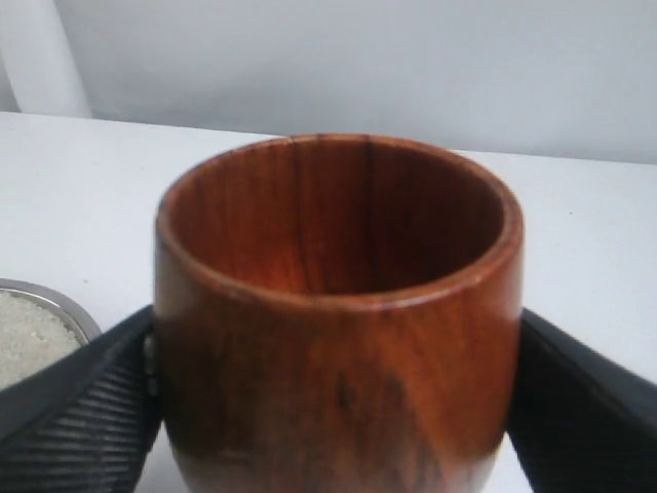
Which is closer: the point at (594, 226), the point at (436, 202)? the point at (436, 202)
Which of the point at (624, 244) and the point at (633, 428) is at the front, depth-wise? the point at (633, 428)
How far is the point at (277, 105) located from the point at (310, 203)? about 44.3cm
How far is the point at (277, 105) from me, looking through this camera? about 55.1cm
